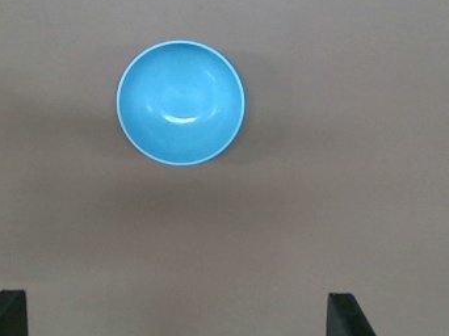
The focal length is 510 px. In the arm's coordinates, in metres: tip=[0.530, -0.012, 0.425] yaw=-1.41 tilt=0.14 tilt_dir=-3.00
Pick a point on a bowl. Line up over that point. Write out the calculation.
Bowl: pixel (179, 92)
Going straight down, the gripper lands at: (203, 83)
Offset right in the picture: about -0.027 m
Offset up in the picture: about -0.012 m
Picture right, in the arm's axes = (cos(yaw), sin(yaw)) = (cos(-1.41), sin(-1.41)) = (0.160, -0.987)
Picture up, in the arm's axes = (-sin(yaw), cos(yaw)) = (0.987, 0.160)
Move = offset right * picture right + offset up * picture up = -0.027 * (0.160, -0.987) + (-0.012) * (0.987, 0.160) = (-0.016, 0.025) m
Goal = tip + move = (0.530, -0.012) + (-0.016, 0.025) = (0.514, 0.013) m
Length of the move = sqrt((-0.016)^2 + 0.025^2) = 0.030 m
Lined up before the move (within 0.02 m)? 0.030 >= 0.02, so no
